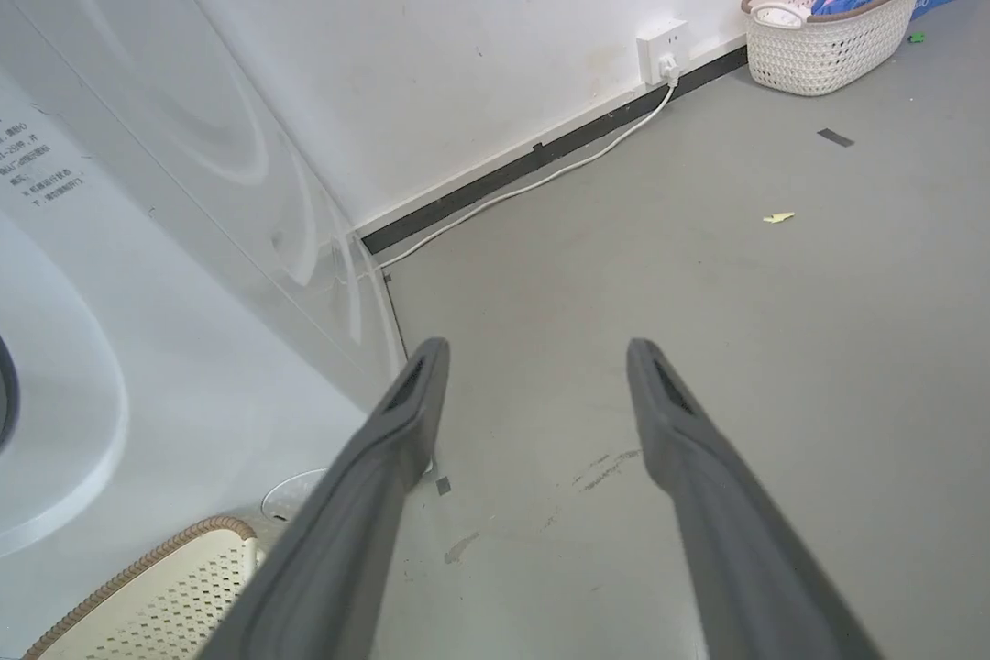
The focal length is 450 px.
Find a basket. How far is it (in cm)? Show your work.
Position in the image: (809, 56)
Opposite edges: (747, 48), (896, 48)
Span in the image = 896 − 747 = 149 px
Actual span ≈ 26.4 cm
Depth = focal length × actual span ÷ span in the image = 450 × 26.4 ÷ 149 = 79.7 cm
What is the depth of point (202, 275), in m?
0.288
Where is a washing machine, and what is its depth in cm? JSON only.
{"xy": [174, 356], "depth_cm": 31.5}
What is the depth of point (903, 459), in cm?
42.8
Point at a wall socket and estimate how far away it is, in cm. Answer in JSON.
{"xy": [663, 39], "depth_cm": 83.9}
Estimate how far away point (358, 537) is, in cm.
6.4
